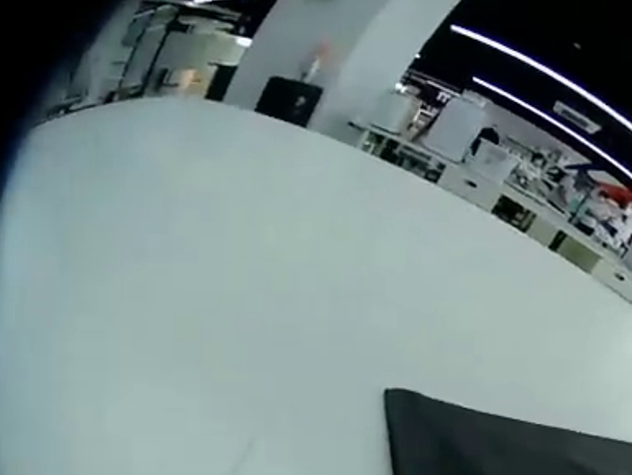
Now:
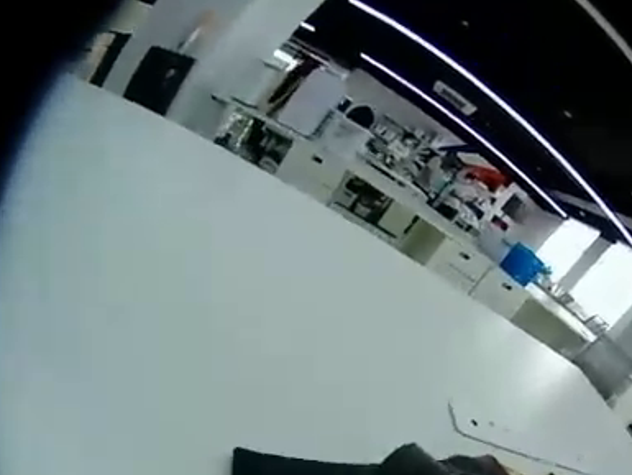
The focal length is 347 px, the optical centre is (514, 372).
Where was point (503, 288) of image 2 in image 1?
out of view
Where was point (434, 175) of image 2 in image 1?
[568, 194]
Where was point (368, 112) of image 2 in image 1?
[493, 134]
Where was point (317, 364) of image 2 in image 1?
[628, 383]
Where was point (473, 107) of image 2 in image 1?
[596, 126]
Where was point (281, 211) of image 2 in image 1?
[511, 242]
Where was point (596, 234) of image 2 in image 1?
out of view
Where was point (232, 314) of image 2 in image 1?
[561, 340]
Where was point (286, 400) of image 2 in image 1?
[631, 410]
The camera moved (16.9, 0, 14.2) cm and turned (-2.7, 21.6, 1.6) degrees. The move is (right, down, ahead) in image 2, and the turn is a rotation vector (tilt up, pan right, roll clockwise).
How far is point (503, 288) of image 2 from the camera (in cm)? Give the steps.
Match in image 1: out of view, so can't triangulate
Depth by eye ≈ 247.1 cm
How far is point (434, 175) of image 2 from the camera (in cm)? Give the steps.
Match in image 1: (568, 194)
Lens distortion: too large to triangulate
Depth by eye ≈ 498.0 cm
